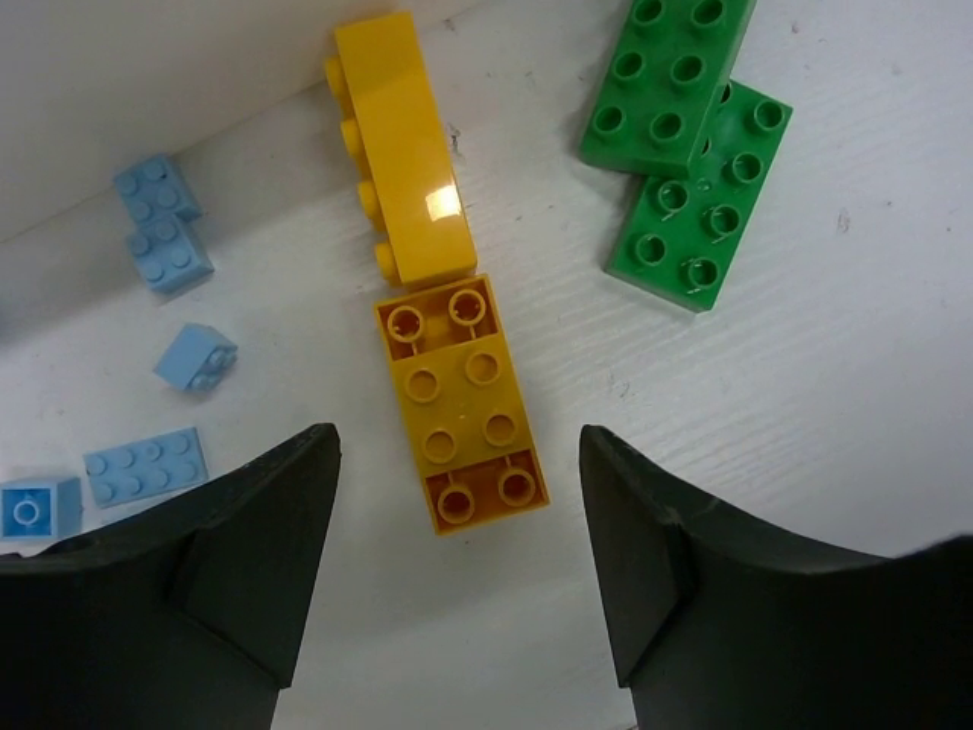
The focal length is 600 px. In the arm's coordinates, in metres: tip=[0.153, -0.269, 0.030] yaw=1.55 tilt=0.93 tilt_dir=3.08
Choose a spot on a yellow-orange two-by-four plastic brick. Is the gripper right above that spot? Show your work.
Yellow-orange two-by-four plastic brick: pixel (459, 402)
Where the gripper would land: (466, 436)
Error right in the image ~ -0.001 m
Error up in the image ~ 0.009 m
Image right, in the arm's axes = (cos(yaw), sin(yaw)) = (cos(1.55), sin(1.55)) = (0.021, 1.000)
Image up, in the arm's axes = (-sin(yaw), cos(yaw)) = (-1.000, 0.021)
Move = error right * image right + error up * image up = -0.001 * (0.021, 1.000) + 0.009 * (-1.000, 0.021) = (-0.009, -0.001) m
Target = tip + move = (0.153, -0.269) + (-0.009, -0.001) = (0.144, -0.270) m
Length of the move = sqrt((-0.009)**2 + (-0.001)**2) = 0.009 m
Lined up (within 0.02 m)? 0.009 < 0.02, so yes
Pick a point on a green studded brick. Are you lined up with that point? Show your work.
Green studded brick: pixel (669, 78)
Where the gripper would land: (466, 436)
Error right in the image ~ 0.054 m
Error up in the image ~ 0.093 m
Image right, in the arm's axes = (cos(yaw), sin(yaw)) = (cos(1.55), sin(1.55)) = (0.021, 1.000)
Image up, in the arm's axes = (-sin(yaw), cos(yaw)) = (-1.000, 0.021)
Move = error right * image right + error up * image up = 0.054 * (0.021, 1.000) + 0.093 * (-1.000, 0.021) = (-0.092, 0.056) m
Target = tip + move = (0.153, -0.269) + (-0.092, 0.056) = (0.061, -0.213) m
Length of the move = sqrt((-0.092)**2 + 0.056**2) = 0.108 m
Lined up (within 0.02 m)? 0.108 >= 0.02, so no
